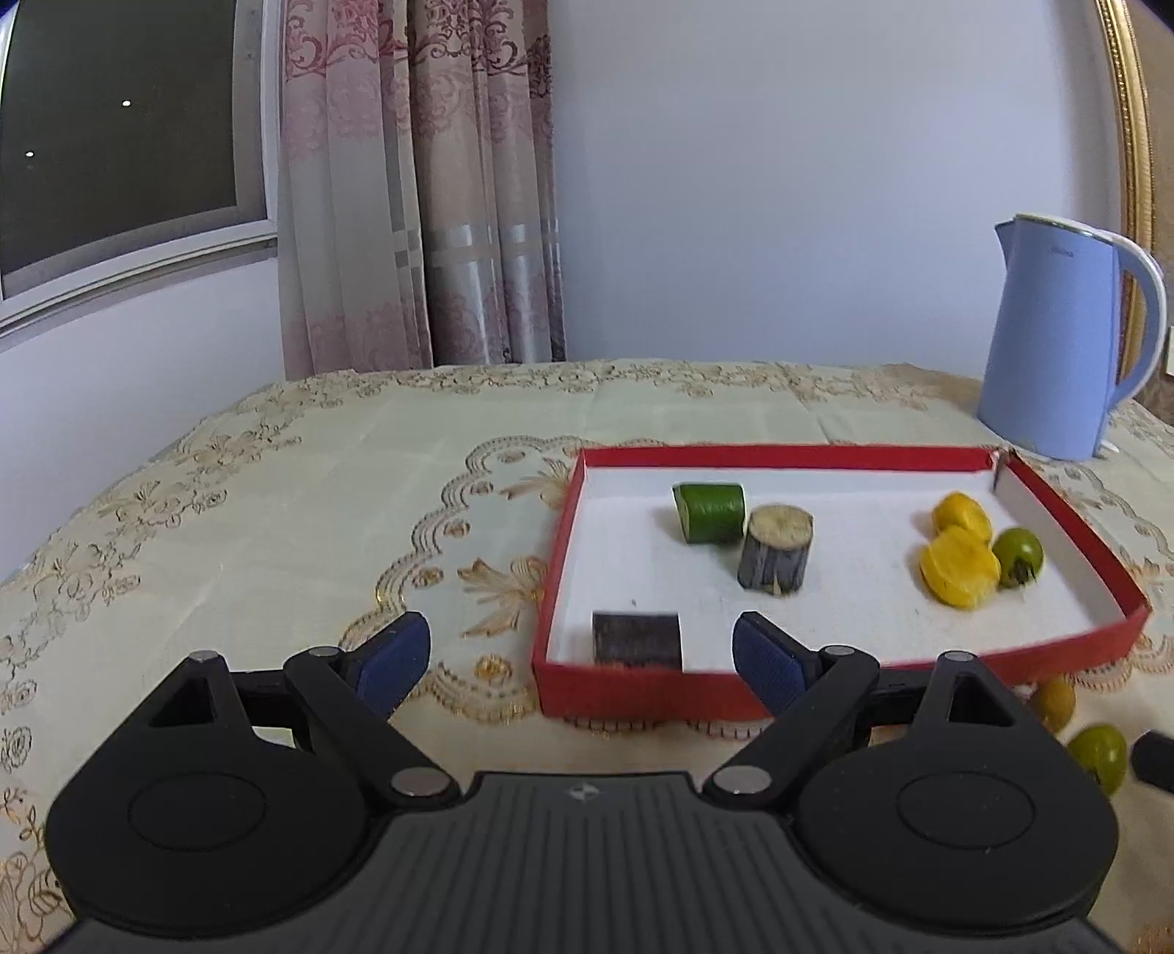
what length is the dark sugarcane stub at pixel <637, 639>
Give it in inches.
1.3 in.

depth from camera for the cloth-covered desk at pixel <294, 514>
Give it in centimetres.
About 35.9 cm.

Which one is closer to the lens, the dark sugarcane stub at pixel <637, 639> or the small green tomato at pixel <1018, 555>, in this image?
The dark sugarcane stub is closer to the camera.

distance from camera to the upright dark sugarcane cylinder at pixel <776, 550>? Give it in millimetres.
About 247 mm.

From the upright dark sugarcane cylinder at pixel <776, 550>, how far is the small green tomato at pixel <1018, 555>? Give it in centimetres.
The distance is about 14.7 cm.

